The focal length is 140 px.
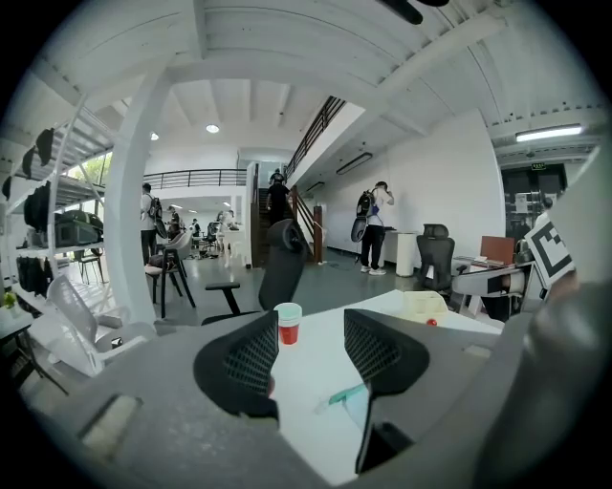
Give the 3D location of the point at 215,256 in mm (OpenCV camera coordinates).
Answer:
(-2458, 409, 3441)

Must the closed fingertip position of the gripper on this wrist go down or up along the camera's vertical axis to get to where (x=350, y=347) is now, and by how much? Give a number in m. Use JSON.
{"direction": "down", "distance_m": 0.019}

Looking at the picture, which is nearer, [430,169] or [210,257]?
[430,169]

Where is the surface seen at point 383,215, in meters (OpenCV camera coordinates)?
(1.571, -0.536, 2.765)

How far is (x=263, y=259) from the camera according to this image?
2.99 meters

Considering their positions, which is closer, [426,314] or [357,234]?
[426,314]

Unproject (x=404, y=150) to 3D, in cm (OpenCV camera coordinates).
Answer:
(180.0, -169.2, 211.9)

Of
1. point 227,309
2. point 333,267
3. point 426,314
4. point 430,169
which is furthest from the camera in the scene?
point 333,267

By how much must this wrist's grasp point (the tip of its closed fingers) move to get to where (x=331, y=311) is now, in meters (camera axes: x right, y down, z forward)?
(0.080, 0.214, 0.397)

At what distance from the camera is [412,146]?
1.96 metres

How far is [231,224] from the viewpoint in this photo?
285.8 cm

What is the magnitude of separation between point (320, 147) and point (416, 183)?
1.93 meters

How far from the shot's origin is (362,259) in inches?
96.56

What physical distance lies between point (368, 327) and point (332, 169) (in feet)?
13.75

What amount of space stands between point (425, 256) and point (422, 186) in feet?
4.07

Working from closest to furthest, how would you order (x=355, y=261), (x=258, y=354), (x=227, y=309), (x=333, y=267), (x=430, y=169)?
1. (x=258, y=354)
2. (x=227, y=309)
3. (x=430, y=169)
4. (x=333, y=267)
5. (x=355, y=261)

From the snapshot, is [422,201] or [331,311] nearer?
[331,311]

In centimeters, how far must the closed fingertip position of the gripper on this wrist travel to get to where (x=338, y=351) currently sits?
31.6

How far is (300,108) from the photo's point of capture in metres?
2.60

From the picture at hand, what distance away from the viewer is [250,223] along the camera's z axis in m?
2.61

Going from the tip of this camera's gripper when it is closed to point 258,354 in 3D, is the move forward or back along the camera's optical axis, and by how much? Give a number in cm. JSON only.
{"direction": "back", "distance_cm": 4.7}

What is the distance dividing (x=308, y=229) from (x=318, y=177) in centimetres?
178.7

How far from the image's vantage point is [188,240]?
1.23 m

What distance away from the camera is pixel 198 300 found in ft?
4.38

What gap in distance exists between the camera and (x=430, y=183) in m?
1.80

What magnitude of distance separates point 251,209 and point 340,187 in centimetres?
262.6

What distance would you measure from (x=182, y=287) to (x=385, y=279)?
298.1cm
